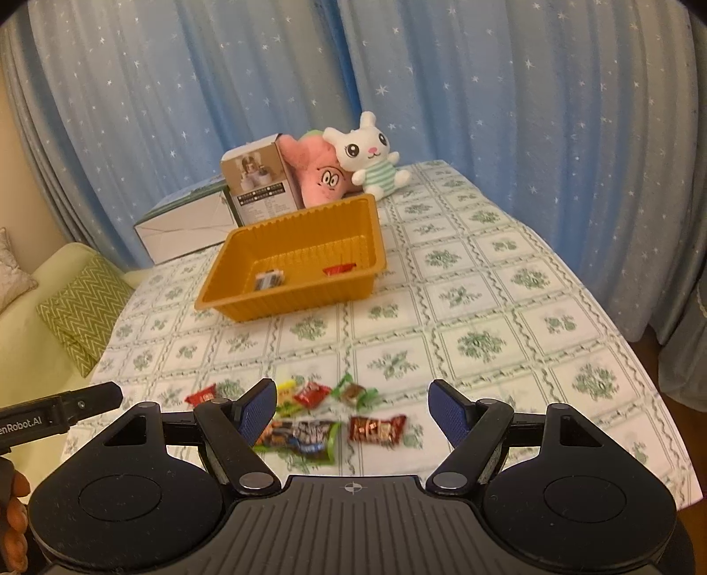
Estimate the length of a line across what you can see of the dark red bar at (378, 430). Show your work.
True span ≈ 5.1 cm
Edges: (348, 430), (404, 430)
Span in the image = 404 − 348 = 56 px
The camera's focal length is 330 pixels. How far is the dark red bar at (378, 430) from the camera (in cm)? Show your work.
Depth = focal length × true span / span in the image = 330 × 5.1 / 56 = 30.1 cm
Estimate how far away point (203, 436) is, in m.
0.075
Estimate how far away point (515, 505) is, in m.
0.046
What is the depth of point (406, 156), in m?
0.800
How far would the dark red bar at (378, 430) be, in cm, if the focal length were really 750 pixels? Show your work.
Depth = focal length × true span / span in the image = 750 × 5.1 / 56 = 68.3 cm
